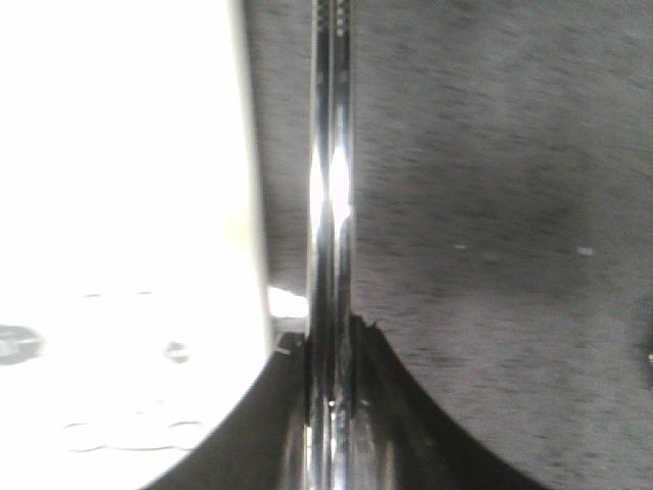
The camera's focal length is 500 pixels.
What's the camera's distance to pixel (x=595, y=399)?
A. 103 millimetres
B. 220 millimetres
B. 220 millimetres
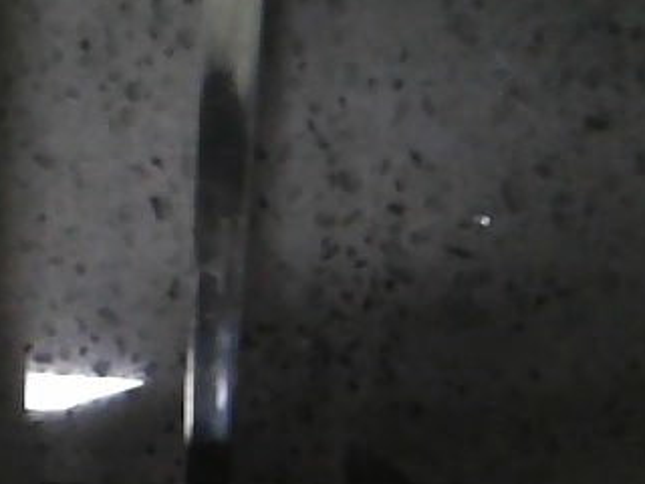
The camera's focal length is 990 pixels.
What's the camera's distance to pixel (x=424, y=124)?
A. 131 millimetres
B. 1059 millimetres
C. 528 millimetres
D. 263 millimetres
A. 131 millimetres
